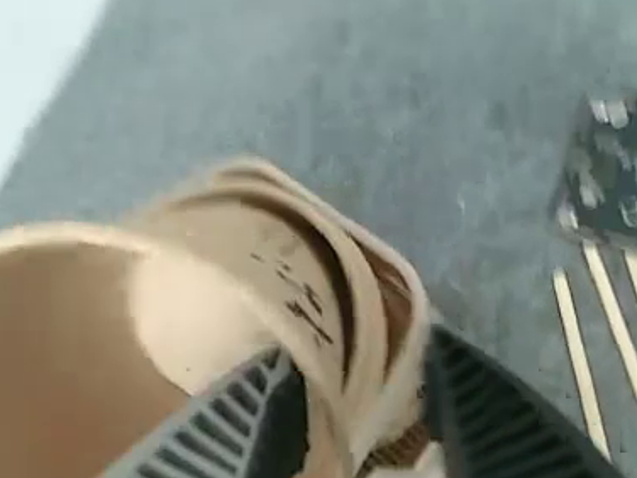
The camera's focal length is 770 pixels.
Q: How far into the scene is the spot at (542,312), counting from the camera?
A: 11.5 in
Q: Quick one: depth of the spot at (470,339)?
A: 11.7 in
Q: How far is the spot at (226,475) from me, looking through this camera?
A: 3.8 in
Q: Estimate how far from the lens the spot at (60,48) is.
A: 14.1 in
